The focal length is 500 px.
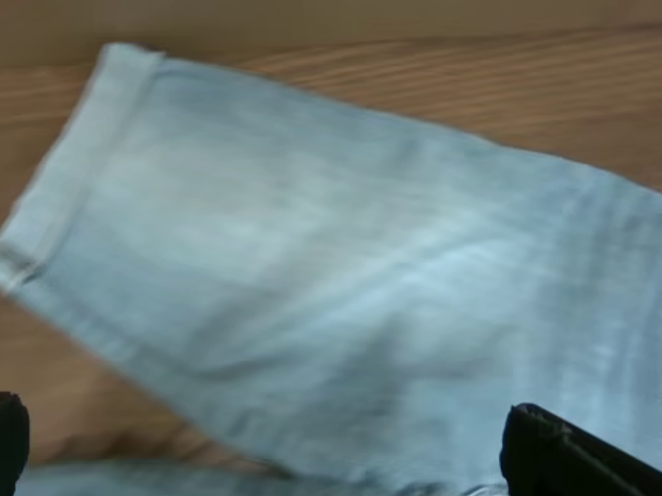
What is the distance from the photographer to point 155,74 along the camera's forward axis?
1.147 ft

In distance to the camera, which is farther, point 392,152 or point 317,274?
point 392,152

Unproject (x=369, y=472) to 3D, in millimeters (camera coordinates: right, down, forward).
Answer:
(21, 128, 290)

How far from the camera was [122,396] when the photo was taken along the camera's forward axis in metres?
0.281

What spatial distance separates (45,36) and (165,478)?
0.289m

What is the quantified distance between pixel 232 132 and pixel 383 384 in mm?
195

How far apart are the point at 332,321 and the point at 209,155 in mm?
140

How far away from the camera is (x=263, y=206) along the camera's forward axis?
331 mm

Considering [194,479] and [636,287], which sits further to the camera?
[636,287]

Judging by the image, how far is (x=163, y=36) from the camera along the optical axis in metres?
0.327

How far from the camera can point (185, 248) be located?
31.4 cm

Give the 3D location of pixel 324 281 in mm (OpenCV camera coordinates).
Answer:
(-5, 22, 321)

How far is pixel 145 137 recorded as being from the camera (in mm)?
334

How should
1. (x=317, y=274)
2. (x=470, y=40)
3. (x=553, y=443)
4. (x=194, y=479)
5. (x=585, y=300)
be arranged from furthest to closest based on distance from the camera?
1. (x=470, y=40)
2. (x=585, y=300)
3. (x=317, y=274)
4. (x=194, y=479)
5. (x=553, y=443)

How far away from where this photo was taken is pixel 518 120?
0.381m

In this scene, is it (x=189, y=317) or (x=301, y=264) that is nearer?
(x=189, y=317)

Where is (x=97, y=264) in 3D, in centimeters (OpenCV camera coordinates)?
(-14.9, 1.1, 30.2)

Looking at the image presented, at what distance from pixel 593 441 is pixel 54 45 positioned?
14.48 inches

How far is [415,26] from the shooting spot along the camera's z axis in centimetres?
36.8

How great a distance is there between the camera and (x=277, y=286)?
31.6 cm

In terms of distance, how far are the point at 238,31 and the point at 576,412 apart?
1.068ft

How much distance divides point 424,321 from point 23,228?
0.869ft

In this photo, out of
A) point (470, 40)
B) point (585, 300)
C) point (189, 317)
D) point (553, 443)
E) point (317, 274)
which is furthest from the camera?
point (470, 40)
